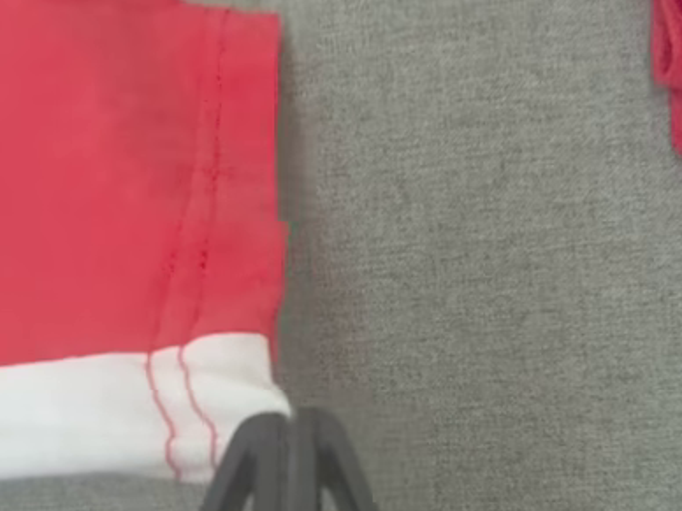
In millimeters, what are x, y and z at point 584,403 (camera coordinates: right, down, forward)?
(56, 34, 199)

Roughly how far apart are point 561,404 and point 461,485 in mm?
30

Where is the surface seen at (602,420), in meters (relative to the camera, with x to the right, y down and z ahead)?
(0.060, 0.038, 0.198)

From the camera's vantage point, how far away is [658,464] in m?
0.19

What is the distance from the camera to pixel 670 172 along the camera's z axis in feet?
0.69

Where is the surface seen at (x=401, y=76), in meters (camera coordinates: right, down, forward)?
(0.015, -0.044, 0.227)

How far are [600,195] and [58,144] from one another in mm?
135

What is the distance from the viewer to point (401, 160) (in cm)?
22.1

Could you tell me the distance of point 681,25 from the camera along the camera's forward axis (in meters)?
0.21

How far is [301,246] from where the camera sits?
219mm

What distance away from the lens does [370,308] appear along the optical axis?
0.696 feet

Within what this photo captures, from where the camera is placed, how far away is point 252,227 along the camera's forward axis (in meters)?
0.21

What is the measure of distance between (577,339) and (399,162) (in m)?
0.06

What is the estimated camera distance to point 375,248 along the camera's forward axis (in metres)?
0.22

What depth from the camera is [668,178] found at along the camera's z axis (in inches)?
8.30

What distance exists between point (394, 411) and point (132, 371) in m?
0.06

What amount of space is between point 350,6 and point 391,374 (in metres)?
0.10

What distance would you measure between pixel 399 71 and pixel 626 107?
0.06m
